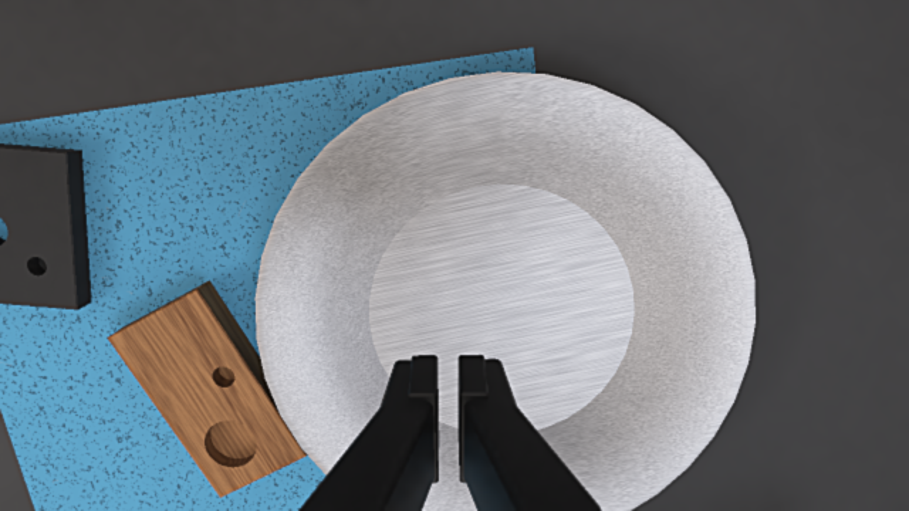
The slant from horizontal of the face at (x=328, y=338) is 24 degrees.
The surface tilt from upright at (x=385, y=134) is 66 degrees.
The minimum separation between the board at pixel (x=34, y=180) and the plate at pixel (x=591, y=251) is 73mm.
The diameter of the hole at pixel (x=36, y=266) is 8mm.
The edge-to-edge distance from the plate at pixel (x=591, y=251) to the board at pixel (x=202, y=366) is 9mm.
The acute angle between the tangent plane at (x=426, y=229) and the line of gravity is 90 degrees.
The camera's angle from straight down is 14 degrees.
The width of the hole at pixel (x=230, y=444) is 21mm.
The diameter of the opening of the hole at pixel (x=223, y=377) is 9mm.
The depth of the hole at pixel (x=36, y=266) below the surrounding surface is 7mm.
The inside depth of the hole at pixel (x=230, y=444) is 6mm.
